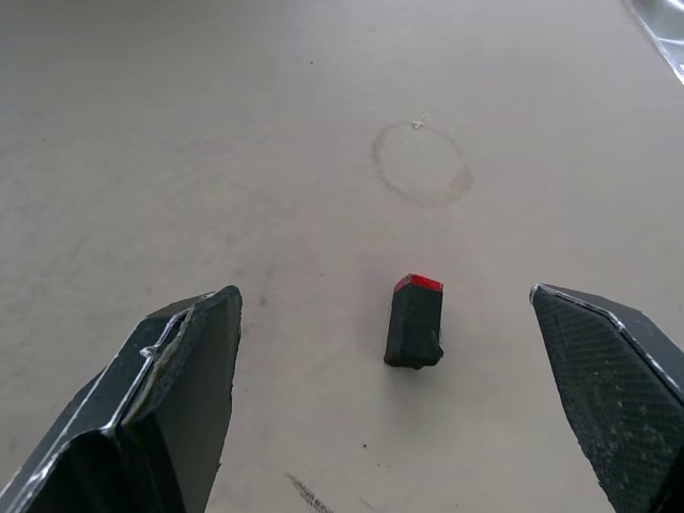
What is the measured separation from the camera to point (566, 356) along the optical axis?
0.280 feet

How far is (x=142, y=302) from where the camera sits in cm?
14.7

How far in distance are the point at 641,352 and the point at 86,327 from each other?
0.496 ft

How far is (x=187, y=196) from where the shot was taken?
0.168 metres

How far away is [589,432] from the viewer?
7.7 cm

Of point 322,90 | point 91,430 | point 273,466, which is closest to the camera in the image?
point 91,430

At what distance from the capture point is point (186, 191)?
169mm

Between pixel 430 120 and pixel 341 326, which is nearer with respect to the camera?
pixel 341 326

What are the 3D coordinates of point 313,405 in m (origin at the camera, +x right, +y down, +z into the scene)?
(-0.008, 0.051, 0.144)

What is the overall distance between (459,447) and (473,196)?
11.0cm

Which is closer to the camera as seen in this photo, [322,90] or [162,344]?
[162,344]

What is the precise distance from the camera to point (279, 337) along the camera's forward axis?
0.152 meters

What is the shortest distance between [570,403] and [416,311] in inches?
2.85

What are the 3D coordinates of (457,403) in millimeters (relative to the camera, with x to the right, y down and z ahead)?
(44, 53, 152)

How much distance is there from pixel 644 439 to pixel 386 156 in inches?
6.14

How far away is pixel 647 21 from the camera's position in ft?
0.999

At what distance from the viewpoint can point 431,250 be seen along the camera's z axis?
17.9cm

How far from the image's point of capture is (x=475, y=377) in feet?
0.512

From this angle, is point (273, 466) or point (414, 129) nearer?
point (273, 466)

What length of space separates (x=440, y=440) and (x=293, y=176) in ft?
0.389

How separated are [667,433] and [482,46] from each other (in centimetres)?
24.3

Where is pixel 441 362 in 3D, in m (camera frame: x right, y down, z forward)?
(0.039, 0.040, 0.158)

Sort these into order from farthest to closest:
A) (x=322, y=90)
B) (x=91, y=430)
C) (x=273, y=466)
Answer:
(x=322, y=90), (x=273, y=466), (x=91, y=430)
